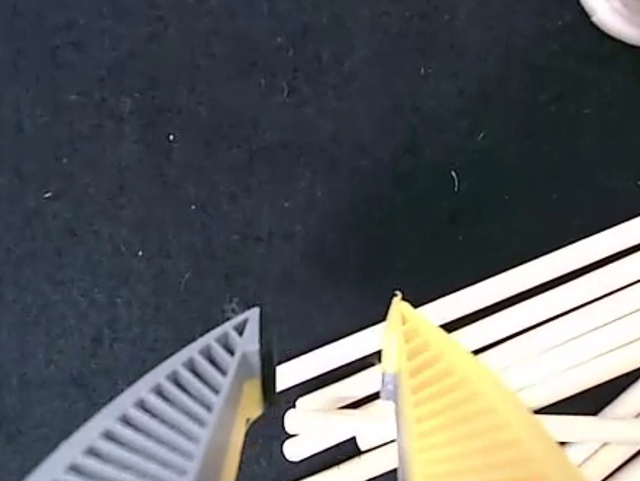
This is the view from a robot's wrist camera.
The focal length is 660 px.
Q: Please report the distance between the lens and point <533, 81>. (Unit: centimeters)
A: Its depth is about 14.7 centimeters.
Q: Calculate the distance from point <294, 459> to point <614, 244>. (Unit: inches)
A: Approximately 3.5 inches.
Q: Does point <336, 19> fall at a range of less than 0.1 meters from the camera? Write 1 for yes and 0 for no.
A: 0
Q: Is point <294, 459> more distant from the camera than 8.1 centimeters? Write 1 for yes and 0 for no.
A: 1
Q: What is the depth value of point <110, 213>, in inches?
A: Around 6.0 inches.
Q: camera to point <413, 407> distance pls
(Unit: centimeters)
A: 9.9 centimeters from the camera.
